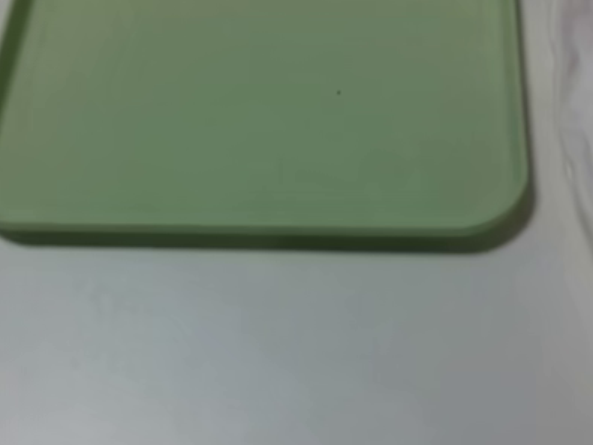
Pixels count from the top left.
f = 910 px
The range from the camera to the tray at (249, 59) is 448 mm.
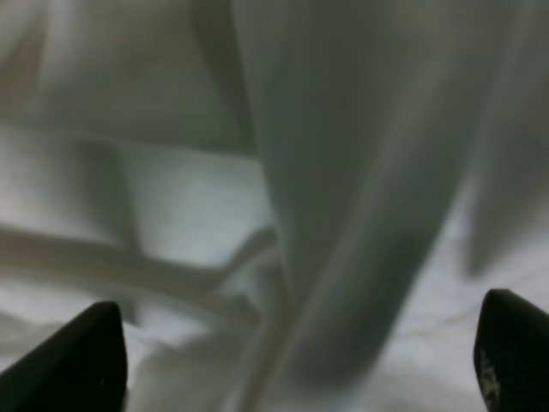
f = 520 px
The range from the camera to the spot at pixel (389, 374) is 157 mm.
